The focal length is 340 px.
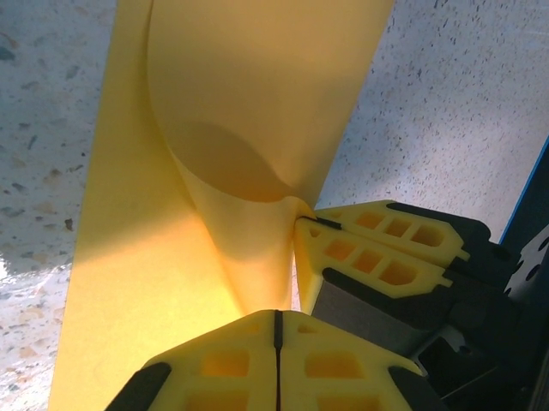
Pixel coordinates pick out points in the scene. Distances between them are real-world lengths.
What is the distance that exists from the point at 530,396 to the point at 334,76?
0.119 meters

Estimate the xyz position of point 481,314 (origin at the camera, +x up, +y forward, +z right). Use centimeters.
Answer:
(-3.0, 9.1, 5.7)

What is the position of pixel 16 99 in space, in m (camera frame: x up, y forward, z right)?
(0.023, 0.072, -0.056)

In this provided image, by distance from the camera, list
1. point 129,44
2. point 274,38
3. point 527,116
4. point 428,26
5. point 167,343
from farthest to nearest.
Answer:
point 527,116, point 428,26, point 167,343, point 274,38, point 129,44

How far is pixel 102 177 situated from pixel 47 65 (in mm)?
29

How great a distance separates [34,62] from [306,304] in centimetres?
10.9

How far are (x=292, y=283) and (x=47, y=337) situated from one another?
0.348ft

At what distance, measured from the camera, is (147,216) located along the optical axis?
0.340ft

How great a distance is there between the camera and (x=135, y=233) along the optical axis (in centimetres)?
10.3

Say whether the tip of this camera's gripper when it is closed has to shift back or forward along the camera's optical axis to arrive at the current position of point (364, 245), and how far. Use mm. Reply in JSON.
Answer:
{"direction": "forward", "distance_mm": 28}

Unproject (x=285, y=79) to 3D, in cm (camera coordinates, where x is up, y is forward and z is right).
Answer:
(4.5, 11.8, 0.4)

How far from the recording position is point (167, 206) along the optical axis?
10.7cm

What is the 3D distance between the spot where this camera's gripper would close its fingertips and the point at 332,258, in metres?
0.037

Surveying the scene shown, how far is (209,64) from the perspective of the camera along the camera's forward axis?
0.098 meters

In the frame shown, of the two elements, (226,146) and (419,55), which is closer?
(226,146)

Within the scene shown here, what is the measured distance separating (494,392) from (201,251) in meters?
0.100

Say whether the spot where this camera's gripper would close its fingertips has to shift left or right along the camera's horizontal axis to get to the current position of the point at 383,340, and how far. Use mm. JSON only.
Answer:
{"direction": "right", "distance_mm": 32}

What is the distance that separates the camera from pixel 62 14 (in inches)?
2.82

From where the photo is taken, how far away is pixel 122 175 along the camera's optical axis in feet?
0.307

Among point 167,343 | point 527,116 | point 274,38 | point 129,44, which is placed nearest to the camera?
point 129,44

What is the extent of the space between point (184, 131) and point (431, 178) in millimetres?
196

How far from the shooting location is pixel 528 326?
89 millimetres

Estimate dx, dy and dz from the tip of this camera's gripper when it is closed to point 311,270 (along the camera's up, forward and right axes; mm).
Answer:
(11, 24, 12)

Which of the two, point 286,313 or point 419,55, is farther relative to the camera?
point 419,55

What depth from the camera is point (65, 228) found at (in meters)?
0.089

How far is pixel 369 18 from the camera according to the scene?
133 mm

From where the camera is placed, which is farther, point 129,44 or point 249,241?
point 249,241
